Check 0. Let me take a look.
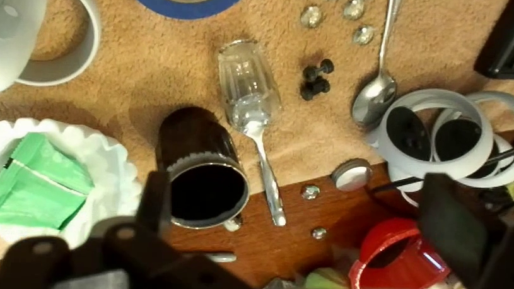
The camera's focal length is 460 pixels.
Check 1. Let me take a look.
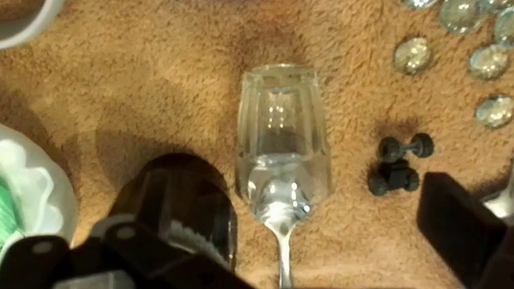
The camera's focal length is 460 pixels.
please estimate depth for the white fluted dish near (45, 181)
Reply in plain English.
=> 21.1 centimetres.
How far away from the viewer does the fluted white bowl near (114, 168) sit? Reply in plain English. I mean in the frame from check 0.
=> Somewhere near 38.0 centimetres.
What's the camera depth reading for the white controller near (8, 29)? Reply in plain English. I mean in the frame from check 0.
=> I'd estimate 24.1 centimetres.
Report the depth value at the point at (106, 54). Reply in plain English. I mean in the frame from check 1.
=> Close to 23.5 centimetres.
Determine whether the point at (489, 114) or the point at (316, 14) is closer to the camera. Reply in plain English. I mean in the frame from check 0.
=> That's the point at (316, 14).
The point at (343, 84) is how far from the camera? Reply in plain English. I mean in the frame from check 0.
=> Roughly 44.4 centimetres.
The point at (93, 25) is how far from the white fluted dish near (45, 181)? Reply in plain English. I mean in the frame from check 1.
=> The distance is about 8.2 centimetres.
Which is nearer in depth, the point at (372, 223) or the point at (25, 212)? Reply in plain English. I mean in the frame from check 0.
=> The point at (25, 212), I think.
